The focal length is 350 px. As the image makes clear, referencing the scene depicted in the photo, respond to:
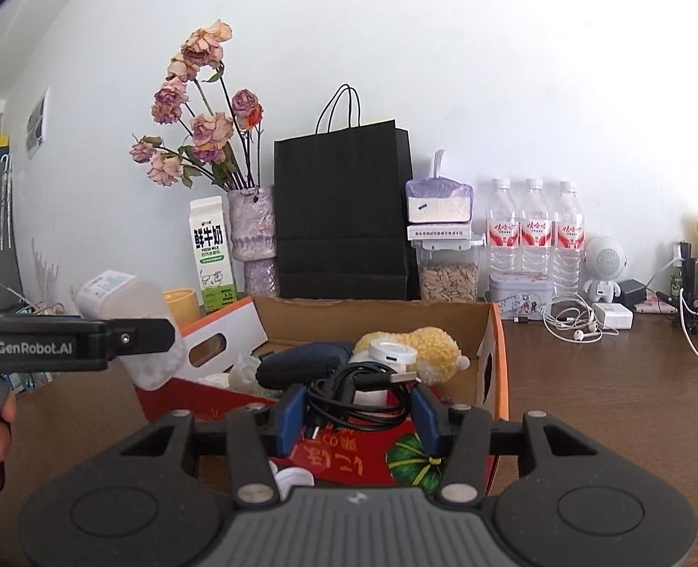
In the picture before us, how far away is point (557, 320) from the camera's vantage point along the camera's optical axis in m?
0.459

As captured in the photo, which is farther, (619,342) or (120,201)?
(120,201)

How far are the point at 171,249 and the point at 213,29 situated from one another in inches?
26.62

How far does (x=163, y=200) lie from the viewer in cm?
90.5

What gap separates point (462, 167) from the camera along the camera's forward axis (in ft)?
1.966

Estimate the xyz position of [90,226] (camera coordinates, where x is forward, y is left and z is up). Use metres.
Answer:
(1.111, 1.052, 0.253)

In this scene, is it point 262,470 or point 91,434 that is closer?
point 262,470

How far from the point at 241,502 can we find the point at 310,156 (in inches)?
24.46

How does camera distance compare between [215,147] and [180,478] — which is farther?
[215,147]

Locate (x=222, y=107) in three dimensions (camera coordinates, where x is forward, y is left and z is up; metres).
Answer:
(0.754, 0.319, 0.447)

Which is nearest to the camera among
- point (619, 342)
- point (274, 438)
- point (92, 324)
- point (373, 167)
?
point (274, 438)

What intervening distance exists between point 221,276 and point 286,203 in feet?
0.657

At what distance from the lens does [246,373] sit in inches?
11.33

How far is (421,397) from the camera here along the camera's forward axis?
0.382ft

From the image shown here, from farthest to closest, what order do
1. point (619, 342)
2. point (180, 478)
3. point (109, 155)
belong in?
1. point (109, 155)
2. point (619, 342)
3. point (180, 478)

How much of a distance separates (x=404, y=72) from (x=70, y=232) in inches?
59.93

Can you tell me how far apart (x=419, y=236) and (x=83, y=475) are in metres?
0.504

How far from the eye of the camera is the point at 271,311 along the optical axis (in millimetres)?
474

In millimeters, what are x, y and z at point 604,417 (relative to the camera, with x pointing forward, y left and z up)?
(237, -235, -119)

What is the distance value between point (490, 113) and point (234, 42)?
64.8 centimetres

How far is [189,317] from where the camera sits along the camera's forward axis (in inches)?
19.98

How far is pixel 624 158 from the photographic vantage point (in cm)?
47.1

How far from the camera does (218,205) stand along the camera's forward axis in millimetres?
663
